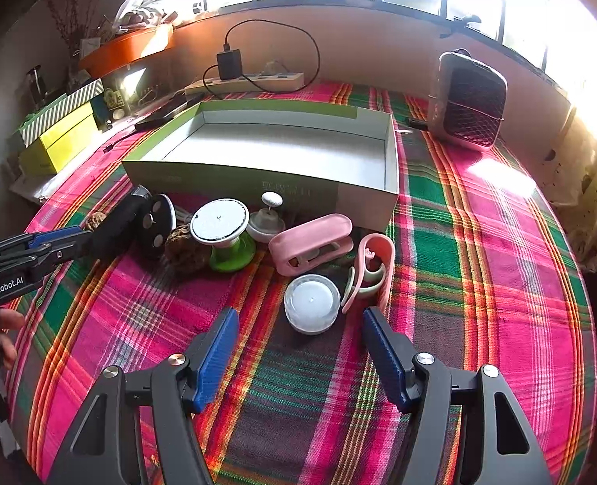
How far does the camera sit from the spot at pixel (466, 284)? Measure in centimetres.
13.1 cm

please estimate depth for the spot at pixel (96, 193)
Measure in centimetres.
21.0 cm

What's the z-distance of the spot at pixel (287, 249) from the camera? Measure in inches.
4.9 in

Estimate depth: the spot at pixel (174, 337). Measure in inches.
4.5 in

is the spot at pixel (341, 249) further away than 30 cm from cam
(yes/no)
no

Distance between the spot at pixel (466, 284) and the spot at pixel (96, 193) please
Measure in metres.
0.376 m

